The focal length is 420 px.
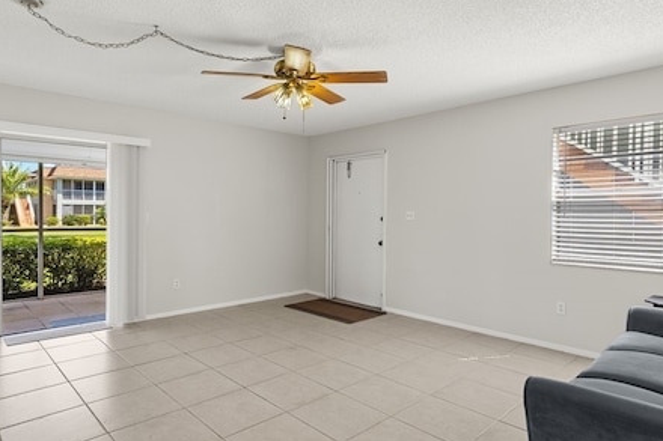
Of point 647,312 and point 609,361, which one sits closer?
point 609,361

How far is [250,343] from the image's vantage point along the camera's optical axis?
4050mm

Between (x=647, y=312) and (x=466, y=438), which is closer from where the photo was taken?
(x=466, y=438)

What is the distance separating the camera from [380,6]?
2450mm

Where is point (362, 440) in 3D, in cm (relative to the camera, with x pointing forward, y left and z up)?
(243, -16, -125)

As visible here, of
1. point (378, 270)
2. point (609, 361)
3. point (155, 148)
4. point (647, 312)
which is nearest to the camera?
point (609, 361)

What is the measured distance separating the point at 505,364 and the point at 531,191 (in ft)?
5.49

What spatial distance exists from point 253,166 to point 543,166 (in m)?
3.52

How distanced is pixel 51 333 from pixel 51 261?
2.33 m

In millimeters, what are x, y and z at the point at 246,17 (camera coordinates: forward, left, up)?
(2496, 525, 1236)

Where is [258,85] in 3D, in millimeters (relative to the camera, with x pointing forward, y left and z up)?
(3867, 697, 1270)

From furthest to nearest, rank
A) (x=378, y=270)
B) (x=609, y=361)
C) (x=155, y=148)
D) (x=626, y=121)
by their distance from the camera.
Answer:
(x=378, y=270), (x=155, y=148), (x=626, y=121), (x=609, y=361)

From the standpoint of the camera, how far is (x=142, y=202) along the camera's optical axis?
4.63 m

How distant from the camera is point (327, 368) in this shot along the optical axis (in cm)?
351

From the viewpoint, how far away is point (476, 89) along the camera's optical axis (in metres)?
4.11

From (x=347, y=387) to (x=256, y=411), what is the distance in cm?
74

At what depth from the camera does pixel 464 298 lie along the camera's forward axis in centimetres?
479

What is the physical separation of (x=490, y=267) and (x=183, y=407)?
10.9 ft

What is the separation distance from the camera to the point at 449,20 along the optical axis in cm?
266

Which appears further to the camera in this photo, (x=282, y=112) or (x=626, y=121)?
(x=282, y=112)

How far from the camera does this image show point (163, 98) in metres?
4.28

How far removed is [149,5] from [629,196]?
13.1ft

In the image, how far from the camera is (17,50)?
2.94 metres
